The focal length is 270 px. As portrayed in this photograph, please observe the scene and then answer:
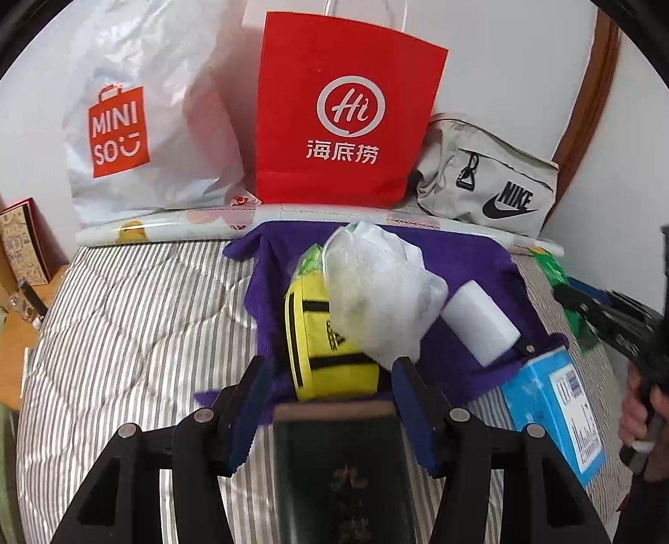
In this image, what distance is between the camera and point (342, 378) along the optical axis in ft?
0.597

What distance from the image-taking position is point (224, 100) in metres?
0.285

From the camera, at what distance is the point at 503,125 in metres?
0.445

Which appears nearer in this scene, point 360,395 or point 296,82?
point 360,395

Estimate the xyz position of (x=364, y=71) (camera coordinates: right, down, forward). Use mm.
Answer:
(35, -240, 260)

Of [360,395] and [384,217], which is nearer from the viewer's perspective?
[360,395]

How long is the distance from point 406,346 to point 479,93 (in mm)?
504

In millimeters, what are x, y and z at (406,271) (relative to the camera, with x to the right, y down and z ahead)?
(62, -1, 229)

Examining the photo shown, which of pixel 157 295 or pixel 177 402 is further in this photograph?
pixel 157 295

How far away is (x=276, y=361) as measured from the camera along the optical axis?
0.188 m

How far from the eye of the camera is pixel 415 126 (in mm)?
324

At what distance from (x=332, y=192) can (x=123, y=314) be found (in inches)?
12.33

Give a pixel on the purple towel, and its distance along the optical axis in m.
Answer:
[464,260], 0.353 m

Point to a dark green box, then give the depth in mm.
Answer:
(340, 473), 120 mm

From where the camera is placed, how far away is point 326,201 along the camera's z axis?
39.1 cm

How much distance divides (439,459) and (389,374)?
0.152m

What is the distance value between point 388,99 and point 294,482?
1.266 feet

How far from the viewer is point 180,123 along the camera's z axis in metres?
0.214

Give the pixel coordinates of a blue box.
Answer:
(553, 415)

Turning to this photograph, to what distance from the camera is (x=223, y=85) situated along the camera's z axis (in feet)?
0.873
